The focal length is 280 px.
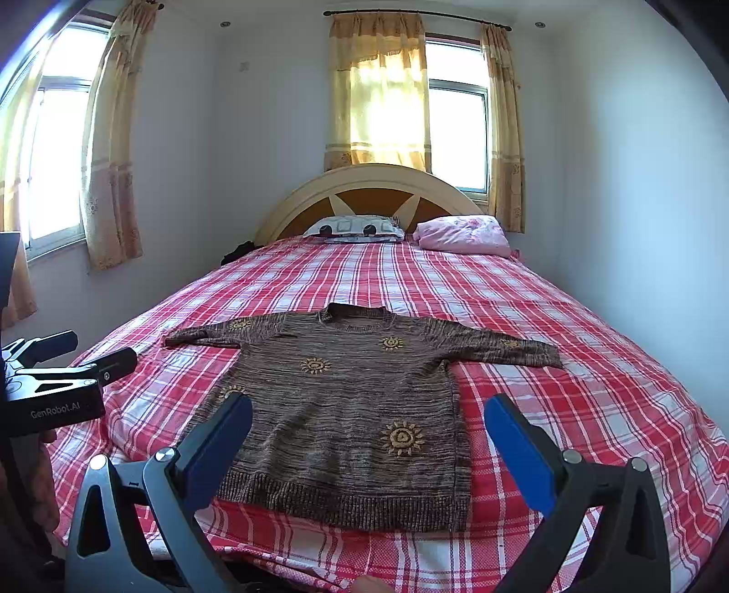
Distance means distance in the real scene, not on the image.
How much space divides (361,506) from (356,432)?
0.348ft

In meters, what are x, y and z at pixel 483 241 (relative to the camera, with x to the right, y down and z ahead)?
(0.668, -0.420, 1.483)

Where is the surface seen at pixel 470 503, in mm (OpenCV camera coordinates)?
(117, 215, 249)

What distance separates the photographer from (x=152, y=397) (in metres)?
0.375

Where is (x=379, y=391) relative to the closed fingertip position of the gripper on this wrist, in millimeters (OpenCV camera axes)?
(17, 83, 293)

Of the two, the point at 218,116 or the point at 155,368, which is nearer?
the point at 155,368

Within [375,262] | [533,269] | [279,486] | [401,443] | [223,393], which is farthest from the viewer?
[533,269]

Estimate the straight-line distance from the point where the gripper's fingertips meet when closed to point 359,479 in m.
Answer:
0.220

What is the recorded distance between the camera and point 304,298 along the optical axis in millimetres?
804

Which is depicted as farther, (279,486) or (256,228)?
(256,228)

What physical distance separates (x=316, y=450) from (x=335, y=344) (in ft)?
0.894

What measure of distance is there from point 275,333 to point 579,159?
2.390m

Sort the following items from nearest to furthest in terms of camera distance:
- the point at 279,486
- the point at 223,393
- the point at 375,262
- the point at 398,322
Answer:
the point at 279,486 → the point at 223,393 → the point at 398,322 → the point at 375,262

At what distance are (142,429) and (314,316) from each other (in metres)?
0.466

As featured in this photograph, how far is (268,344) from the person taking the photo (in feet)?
1.845

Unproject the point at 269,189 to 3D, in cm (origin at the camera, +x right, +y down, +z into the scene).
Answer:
(-78.3, -98.9, 198.5)

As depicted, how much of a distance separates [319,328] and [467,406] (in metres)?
0.376

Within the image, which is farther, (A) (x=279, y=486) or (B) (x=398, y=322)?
(B) (x=398, y=322)

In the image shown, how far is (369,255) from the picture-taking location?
1.381 m

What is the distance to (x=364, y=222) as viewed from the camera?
1.697 metres

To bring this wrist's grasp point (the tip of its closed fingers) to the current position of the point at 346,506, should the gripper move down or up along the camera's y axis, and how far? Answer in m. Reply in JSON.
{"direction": "down", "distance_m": 0.180}

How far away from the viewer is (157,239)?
1.487m

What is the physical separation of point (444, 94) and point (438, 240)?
1319mm

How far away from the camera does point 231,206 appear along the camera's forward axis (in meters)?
2.045

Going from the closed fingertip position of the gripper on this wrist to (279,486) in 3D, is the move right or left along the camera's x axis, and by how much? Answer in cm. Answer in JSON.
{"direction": "left", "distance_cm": 10.2}

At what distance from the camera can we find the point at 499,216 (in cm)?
180.8

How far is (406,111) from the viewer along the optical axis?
164.5 cm
